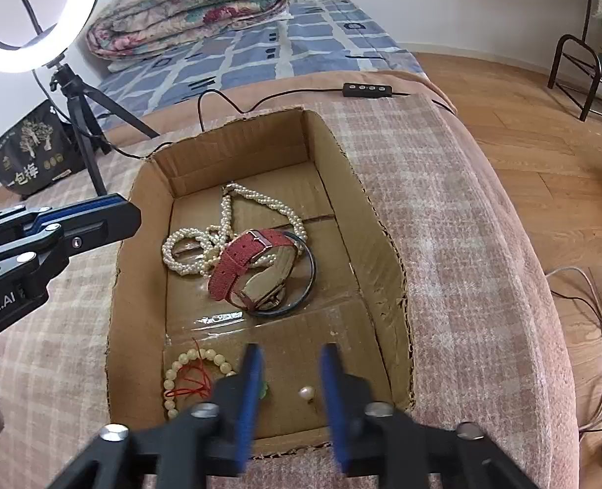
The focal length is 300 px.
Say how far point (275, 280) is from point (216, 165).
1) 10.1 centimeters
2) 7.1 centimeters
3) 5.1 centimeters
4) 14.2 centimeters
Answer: 4)
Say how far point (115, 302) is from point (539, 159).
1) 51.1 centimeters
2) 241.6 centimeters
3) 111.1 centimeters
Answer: 3)
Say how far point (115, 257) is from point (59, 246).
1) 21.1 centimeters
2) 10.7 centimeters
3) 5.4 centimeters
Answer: 1)
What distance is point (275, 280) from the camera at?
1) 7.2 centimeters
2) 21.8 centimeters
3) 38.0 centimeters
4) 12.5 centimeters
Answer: 2)
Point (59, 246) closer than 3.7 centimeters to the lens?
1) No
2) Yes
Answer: 1)
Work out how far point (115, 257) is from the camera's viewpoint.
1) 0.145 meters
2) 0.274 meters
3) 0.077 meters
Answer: 2)
